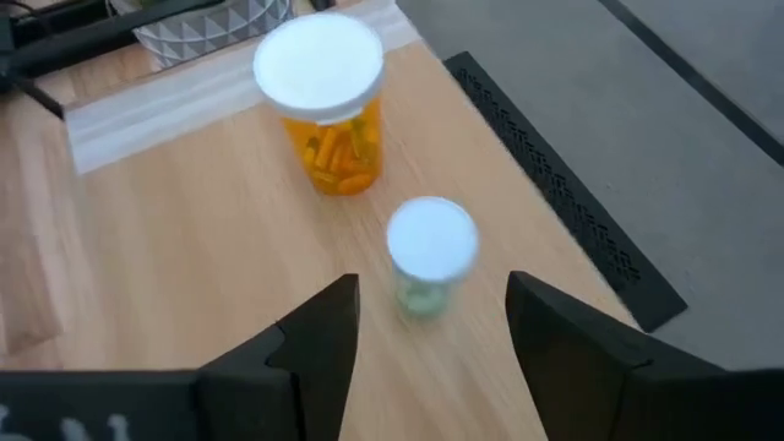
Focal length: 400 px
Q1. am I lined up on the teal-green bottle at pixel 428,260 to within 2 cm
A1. Yes

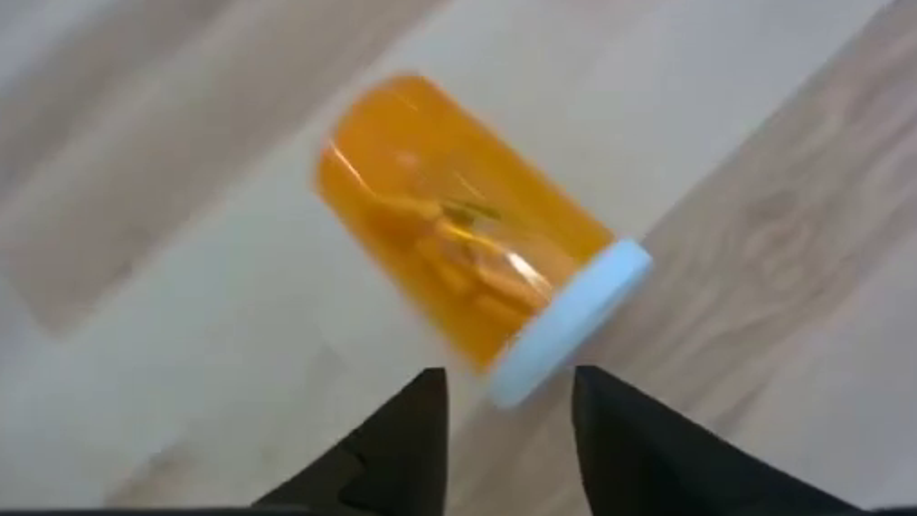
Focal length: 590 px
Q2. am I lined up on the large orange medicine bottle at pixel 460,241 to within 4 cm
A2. Yes

